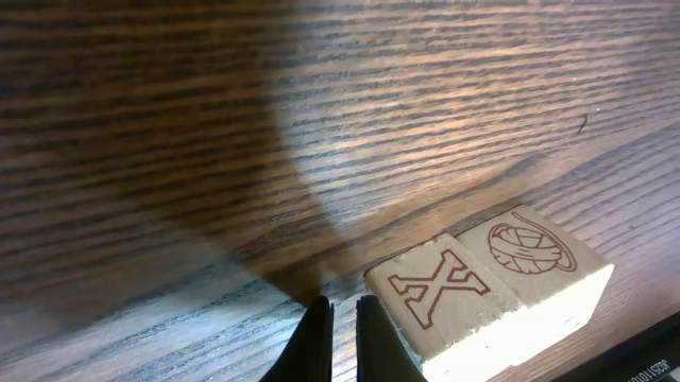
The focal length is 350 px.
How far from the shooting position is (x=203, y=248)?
74 millimetres

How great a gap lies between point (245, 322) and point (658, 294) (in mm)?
284

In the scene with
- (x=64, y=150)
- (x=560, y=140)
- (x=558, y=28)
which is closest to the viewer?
(x=64, y=150)

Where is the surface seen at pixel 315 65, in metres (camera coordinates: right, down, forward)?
(-0.005, -0.023, 0.063)

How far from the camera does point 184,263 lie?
0.243 feet

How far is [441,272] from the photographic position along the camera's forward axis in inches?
3.73

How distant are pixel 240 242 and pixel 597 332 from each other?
25.4 cm

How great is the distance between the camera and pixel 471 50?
0.246 ft

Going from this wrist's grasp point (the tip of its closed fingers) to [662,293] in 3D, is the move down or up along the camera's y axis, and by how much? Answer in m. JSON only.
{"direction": "down", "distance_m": 0.037}

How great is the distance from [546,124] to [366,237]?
61mm

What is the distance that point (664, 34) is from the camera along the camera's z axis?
97 millimetres

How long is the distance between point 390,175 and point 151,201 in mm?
52

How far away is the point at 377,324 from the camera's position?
0.076m

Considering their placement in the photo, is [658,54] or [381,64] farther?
[658,54]

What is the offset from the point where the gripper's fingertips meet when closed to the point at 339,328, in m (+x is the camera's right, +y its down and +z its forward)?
(0.000, 0.009, 0.013)

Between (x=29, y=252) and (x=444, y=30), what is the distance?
3.47 inches

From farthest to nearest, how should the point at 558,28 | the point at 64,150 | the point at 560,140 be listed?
the point at 560,140 > the point at 558,28 > the point at 64,150

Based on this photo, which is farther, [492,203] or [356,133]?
[492,203]

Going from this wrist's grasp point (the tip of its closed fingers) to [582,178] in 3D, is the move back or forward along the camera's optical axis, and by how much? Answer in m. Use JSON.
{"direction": "forward", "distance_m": 0.025}

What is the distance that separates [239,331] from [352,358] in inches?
1.88

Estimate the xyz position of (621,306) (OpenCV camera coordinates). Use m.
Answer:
(0.176, 0.072, 0.214)

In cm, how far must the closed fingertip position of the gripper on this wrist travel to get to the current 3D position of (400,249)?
2.5

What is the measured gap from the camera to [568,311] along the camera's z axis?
9.6 cm

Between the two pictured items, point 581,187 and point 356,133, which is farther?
point 581,187

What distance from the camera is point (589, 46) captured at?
0.289 ft

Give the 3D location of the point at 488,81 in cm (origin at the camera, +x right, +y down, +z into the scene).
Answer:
(3.5, -2.6, 8.1)

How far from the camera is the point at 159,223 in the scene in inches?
2.64
